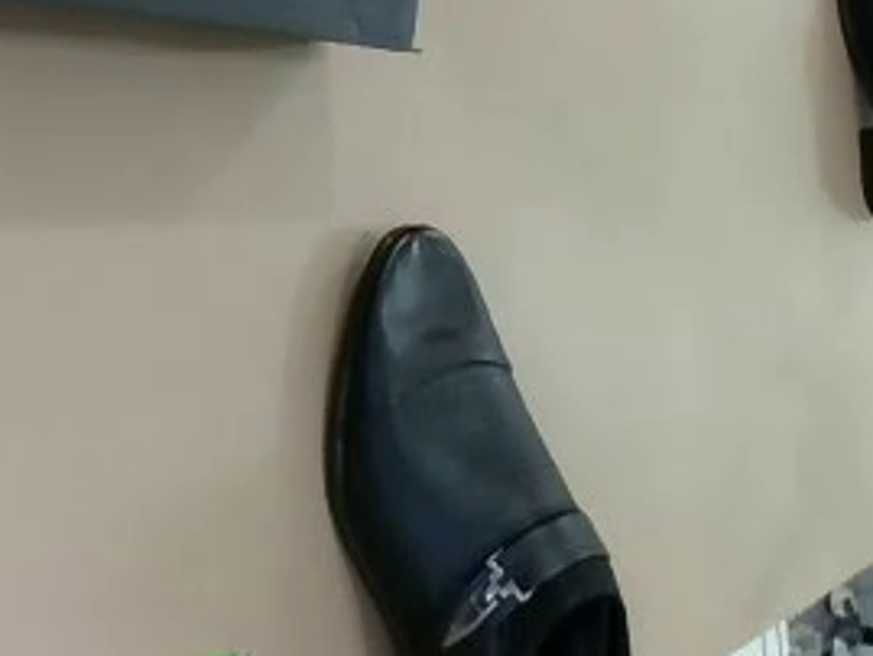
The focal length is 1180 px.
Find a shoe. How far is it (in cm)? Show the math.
Pixel: (485, 569)
Endpoints: (355, 569), (572, 500)
Span in the image = sqrt((572 - 355)^2 + (569 - 500)^2) = 228 px
True span ≈ 9.9 cm
Distance = focal length * true span / span in the image = 1180 * 9.9 / 228 = 51.2 cm
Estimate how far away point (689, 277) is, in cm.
73.6
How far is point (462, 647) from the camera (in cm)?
47.5
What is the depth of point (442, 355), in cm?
51.2
